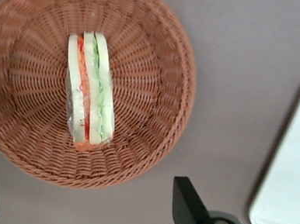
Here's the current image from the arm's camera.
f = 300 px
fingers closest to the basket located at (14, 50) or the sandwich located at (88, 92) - The sandwich
